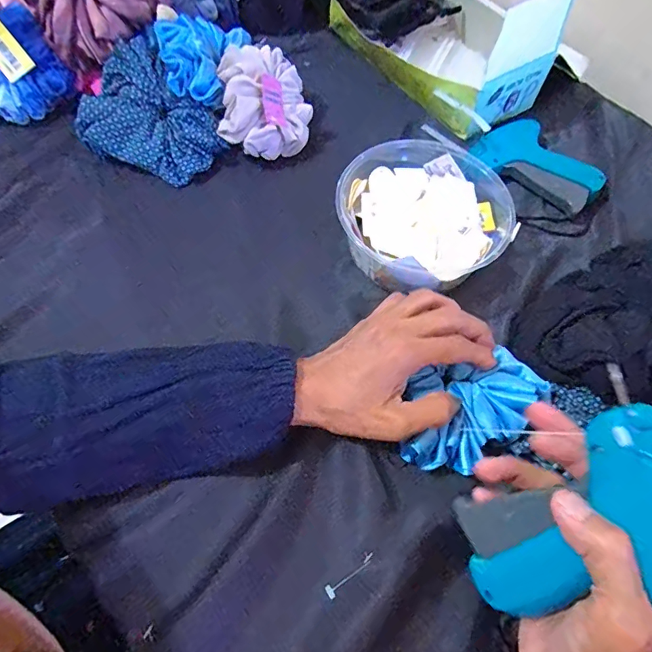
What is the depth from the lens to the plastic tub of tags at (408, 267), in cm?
40.2
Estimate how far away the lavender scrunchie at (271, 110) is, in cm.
46.2
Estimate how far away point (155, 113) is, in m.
0.414
